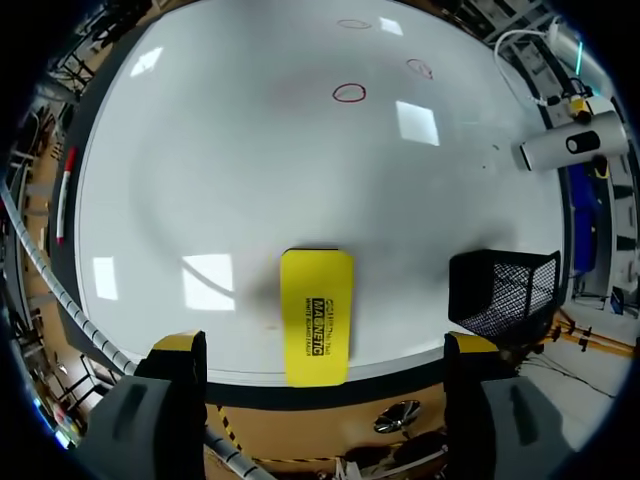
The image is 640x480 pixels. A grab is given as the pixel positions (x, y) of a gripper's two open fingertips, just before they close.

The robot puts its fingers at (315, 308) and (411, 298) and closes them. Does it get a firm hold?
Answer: No

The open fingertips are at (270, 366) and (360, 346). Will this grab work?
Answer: Yes

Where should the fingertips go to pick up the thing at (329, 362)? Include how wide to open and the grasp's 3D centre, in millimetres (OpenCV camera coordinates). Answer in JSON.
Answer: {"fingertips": [[269, 318], [357, 316]], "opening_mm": 70, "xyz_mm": [-9, 58, 160]}

